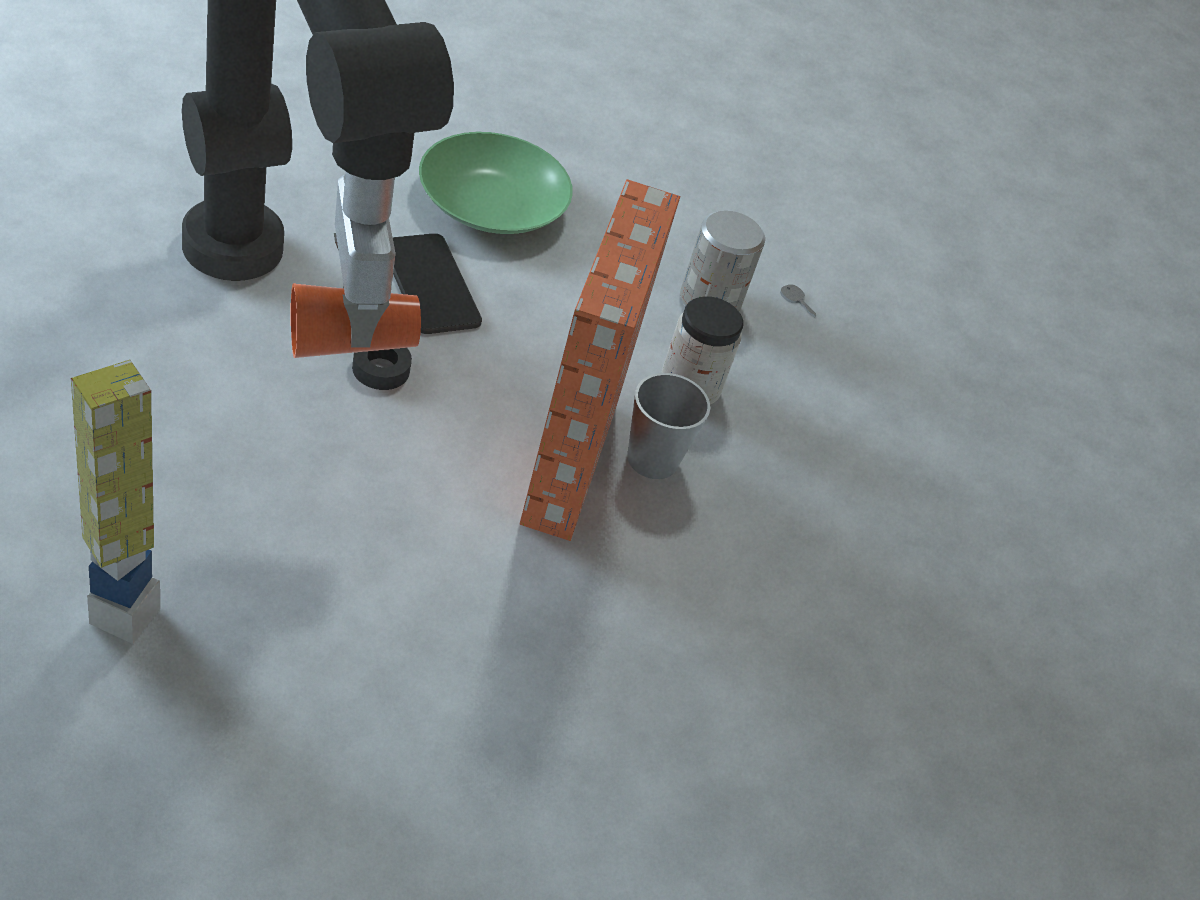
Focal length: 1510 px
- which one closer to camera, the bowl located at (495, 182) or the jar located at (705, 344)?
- the jar
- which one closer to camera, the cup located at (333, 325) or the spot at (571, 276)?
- the cup located at (333, 325)
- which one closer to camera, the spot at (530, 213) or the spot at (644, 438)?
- the spot at (644, 438)
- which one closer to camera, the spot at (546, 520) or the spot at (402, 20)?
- the spot at (546, 520)
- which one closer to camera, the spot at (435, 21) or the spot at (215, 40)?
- the spot at (215, 40)
